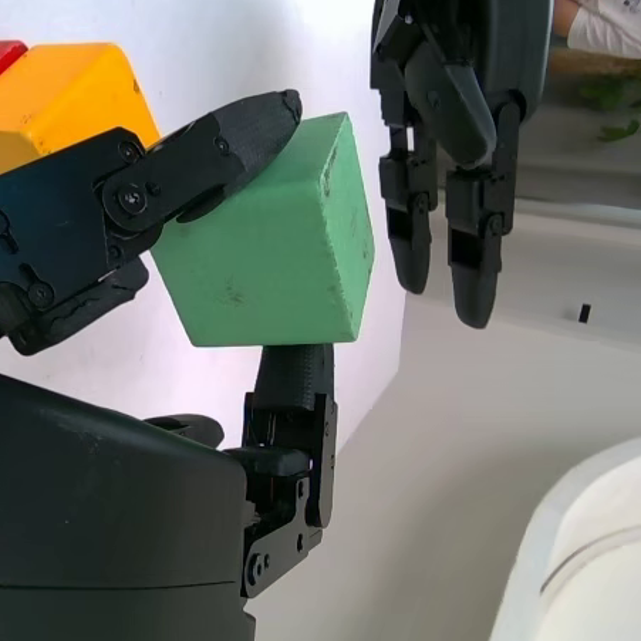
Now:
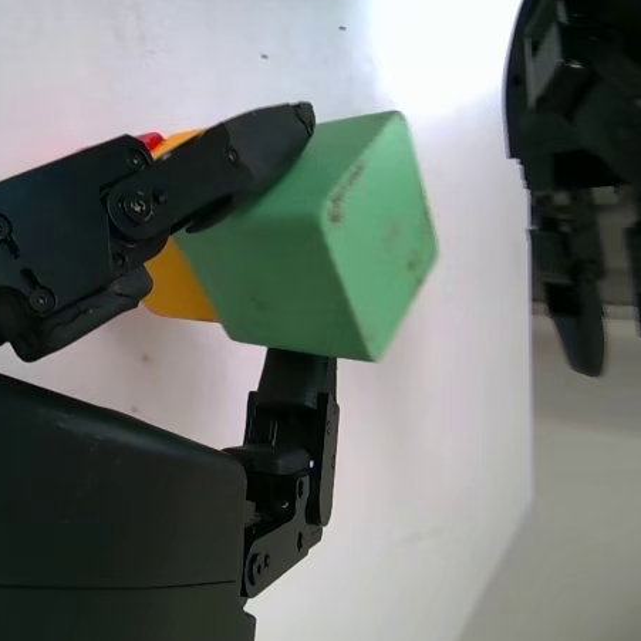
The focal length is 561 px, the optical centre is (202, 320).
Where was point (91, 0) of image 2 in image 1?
out of view
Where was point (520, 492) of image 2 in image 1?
[392, 361]
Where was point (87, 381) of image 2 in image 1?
out of view
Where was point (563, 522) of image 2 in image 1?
[430, 383]
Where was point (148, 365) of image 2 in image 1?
hidden
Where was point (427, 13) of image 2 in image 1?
out of view
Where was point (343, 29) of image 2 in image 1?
out of view
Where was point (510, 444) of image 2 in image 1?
[388, 320]
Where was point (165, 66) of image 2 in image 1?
out of view
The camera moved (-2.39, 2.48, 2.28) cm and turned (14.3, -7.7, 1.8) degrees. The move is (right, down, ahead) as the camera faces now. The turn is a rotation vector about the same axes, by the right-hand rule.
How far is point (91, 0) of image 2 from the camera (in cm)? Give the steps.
Match in image 1: out of view, so can't triangulate
Estimated depth: about 23.6 cm
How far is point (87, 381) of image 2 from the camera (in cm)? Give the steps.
Match in image 1: out of view, so can't triangulate
Estimated depth: about 25.0 cm
